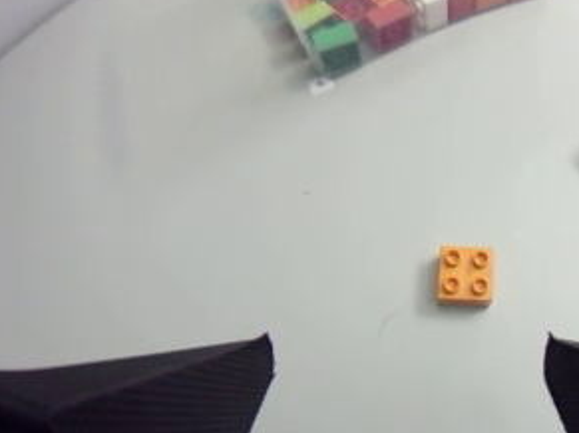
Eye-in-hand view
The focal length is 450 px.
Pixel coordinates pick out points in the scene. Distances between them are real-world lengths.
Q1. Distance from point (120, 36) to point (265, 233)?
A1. Somewhere around 32.2 cm.

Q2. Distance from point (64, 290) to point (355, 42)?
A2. Somewhere around 30.9 cm.

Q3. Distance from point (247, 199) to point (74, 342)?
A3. Somewhere around 18.7 cm.

